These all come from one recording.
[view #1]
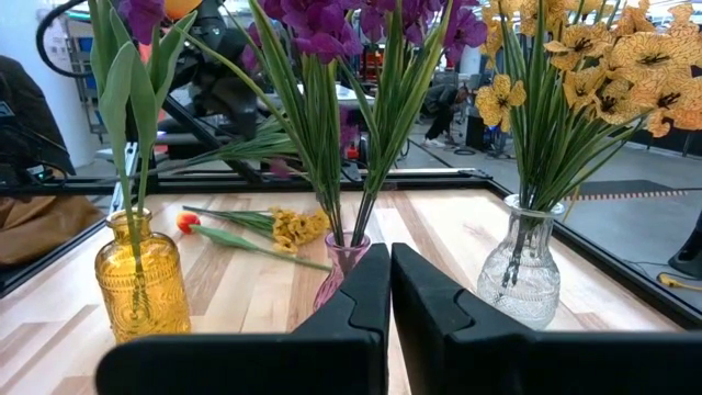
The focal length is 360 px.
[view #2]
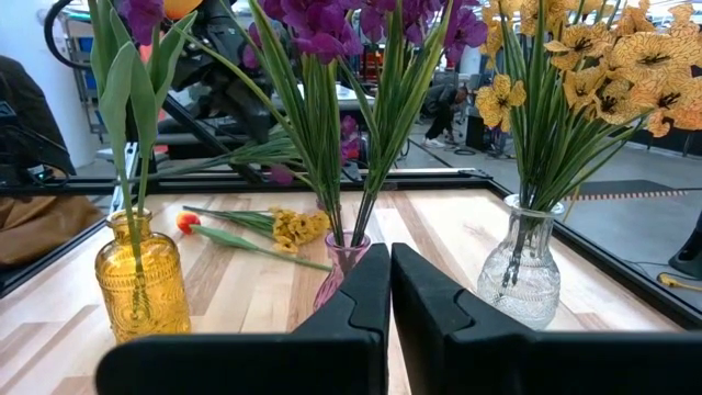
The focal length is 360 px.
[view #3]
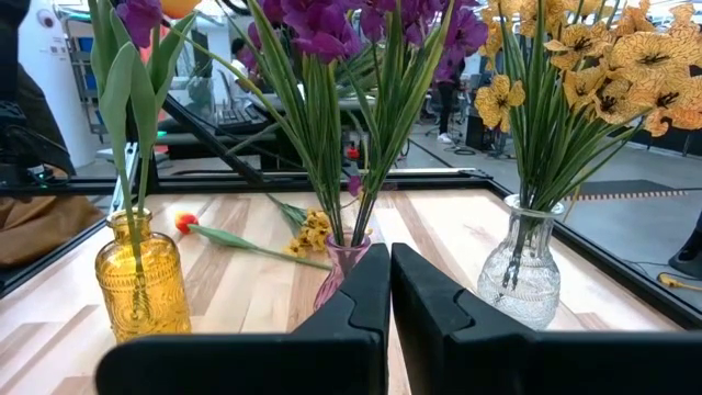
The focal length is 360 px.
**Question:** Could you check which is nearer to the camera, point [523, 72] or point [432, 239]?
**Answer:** Point [523, 72].

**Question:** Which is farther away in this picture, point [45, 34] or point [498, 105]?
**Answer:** Point [45, 34].

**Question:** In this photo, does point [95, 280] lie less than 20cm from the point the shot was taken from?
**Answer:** No.

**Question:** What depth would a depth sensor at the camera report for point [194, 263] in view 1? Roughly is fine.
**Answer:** About 48cm.

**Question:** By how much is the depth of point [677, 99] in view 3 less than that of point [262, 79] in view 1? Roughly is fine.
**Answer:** 24cm.

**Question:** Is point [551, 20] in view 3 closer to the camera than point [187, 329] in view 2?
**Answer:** Yes.

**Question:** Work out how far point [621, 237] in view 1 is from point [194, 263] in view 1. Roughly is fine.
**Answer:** About 309cm.

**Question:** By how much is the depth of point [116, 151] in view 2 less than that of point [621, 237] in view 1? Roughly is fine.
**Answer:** 238cm.

